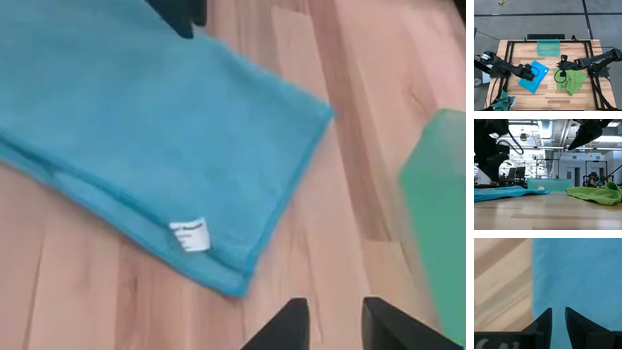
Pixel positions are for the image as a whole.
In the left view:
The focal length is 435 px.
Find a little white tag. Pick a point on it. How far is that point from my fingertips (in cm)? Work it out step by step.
Where the fingertips would meet: at (335, 312), depth ~ 10.9 cm
Little white tag: at (190, 237), depth ~ 28.7 cm
Forward = object depth - fingertip depth = 28.7 - 10.9 = 17.8 cm
Right of the fingertips ~ -7.9 cm
Down from the fingertips ~ -1.9 cm
Total distance = sqrt(forward**2 + right**2 + down**2) = sqrt(17.8**2 + (-7.9)**2 + (-1.9)**2) = 19.6 cm
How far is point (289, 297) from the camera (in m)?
0.299
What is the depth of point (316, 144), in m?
0.374
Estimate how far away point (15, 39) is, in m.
0.318
